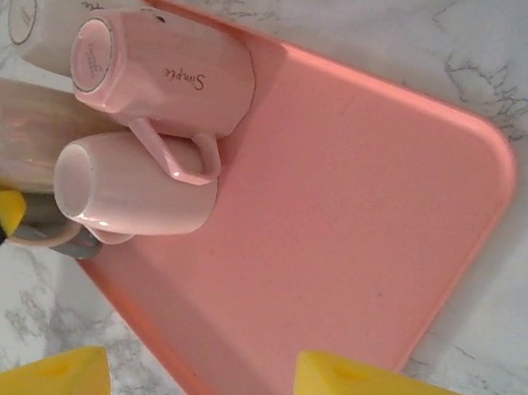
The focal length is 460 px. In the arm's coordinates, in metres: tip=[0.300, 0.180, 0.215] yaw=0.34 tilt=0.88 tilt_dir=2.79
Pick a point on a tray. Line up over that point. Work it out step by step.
Tray: at (364, 191)
Going straight down, the gripper lands at: (464, 285)
Gap right in the picture ≈ -0.051 m
Gap up in the picture ≈ 0.053 m
Picture right, in the arm's axes = (cos(yaw), sin(yaw)) = (cos(0.34), sin(0.34)) = (0.943, 0.333)
Picture up, in the arm's axes = (-sin(yaw), cos(yaw)) = (-0.333, 0.943)
Move = gap right × picture right + gap up × picture up = -0.051 × (0.943, 0.333) + 0.053 × (-0.333, 0.943) = (-0.066, 0.033) m
New position = tip + move = (0.300, 0.180) + (-0.066, 0.033) = (0.234, 0.213) m
Distance to move = √((-0.066)² + 0.033²) = 0.074 m
Already lined up (within 0.02 m)? 0.074 ≥ 0.02, so no
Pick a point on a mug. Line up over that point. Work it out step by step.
Mug: at (170, 74)
Going straight down, the gripper lands at: (464, 285)
Gap right in the picture ≈ -0.137 m
Gap up in the picture ≈ 0.125 m
Picture right, in the arm's axes = (cos(yaw), sin(yaw)) = (cos(0.34), sin(0.34)) = (0.943, 0.333)
Picture up, in the arm's axes = (-sin(yaw), cos(yaw)) = (-0.333, 0.943)
Move = gap right × picture right + gap up × picture up = -0.137 × (0.943, 0.333) + 0.125 × (-0.333, 0.943) = (-0.171, 0.072) m
New position = tip + move = (0.300, 0.180) + (-0.171, 0.072) = (0.129, 0.252) m
Distance to move = √((-0.171)² + 0.072²) = 0.186 m
Already lined up (within 0.02 m)? 0.186 ≥ 0.02, so no
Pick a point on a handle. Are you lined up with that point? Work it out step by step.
Handle: at (142, 127)
Going straight down, the gripper lands at: (464, 285)
Gap right in the picture ≈ -0.162 m
Gap up in the picture ≈ 0.096 m
Picture right, in the arm's axes = (cos(yaw), sin(yaw)) = (cos(0.34), sin(0.34)) = (0.943, 0.333)
Picture up, in the arm's axes = (-sin(yaw), cos(yaw)) = (-0.333, 0.943)
Move = gap right × picture right + gap up × picture up = -0.162 × (0.943, 0.333) + 0.096 × (-0.333, 0.943) = (-0.185, 0.037) m
New position = tip + move = (0.300, 0.180) + (-0.185, 0.037) = (0.115, 0.217) m
Distance to move = √((-0.185)² + 0.037²) = 0.189 m
Lined up (within 0.02 m)? 0.189 ≥ 0.02, so no
